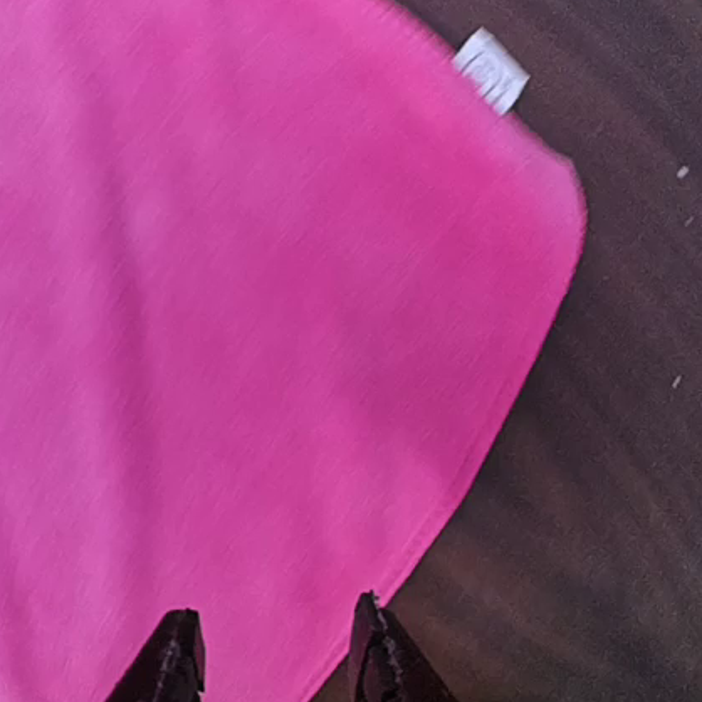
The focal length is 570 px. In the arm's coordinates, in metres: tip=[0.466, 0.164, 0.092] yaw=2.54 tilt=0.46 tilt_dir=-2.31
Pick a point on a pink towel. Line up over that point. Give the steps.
Pink towel: pixel (146, 276)
Spot straight below the gripper: (260, 519)
Error right in the picture: about -0.033 m
Error up in the picture: about 0.075 m
Picture right, in the arm's axes = (cos(yaw), sin(yaw)) = (cos(2.54), sin(2.54)) = (-0.824, 0.566)
Picture up, in the arm's axes = (-sin(yaw), cos(yaw)) = (-0.566, -0.824)
Move = error right * picture right + error up * picture up = -0.033 * (-0.824, 0.566) + 0.075 * (-0.566, -0.824) = (-0.015, -0.080) m
Target = tip + move = (0.466, 0.164) + (-0.015, -0.080) = (0.451, 0.084) m
Length of the move = sqrt((-0.015)^2 + (-0.080)^2) = 0.081 m
Lined up already (within 0.02 m)? 0.081 >= 0.02, so no
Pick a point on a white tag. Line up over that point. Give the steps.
White tag: pixel (497, 74)
Spot straight below the gripper: (260, 519)
Error right in the picture: about 0.085 m
Error up in the picture: about 0.147 m
Picture right, in the arm's axes = (cos(yaw), sin(yaw)) = (cos(2.54), sin(2.54)) = (-0.824, 0.566)
Picture up, in the arm's axes = (-sin(yaw), cos(yaw)) = (-0.566, -0.824)
Move = error right * picture right + error up * picture up = 0.085 * (-0.824, 0.566) + 0.147 * (-0.566, -0.824) = (-0.153, -0.073) m
Target = tip + move = (0.466, 0.164) + (-0.153, -0.073) = (0.313, 0.091) m
Length of the move = sqrt((-0.153)^2 + (-0.073)^2) = 0.170 m
Lined up already (within 0.02 m)? 0.170 >= 0.02, so no
